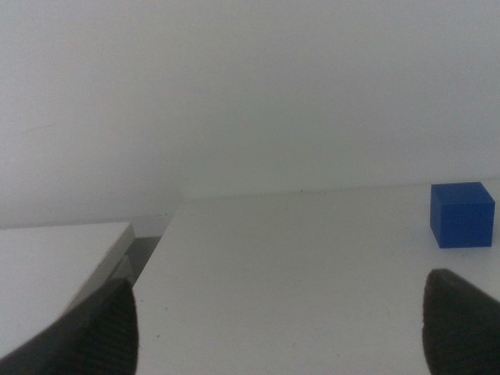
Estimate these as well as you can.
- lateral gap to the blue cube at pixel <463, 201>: right 19.3 centimeters
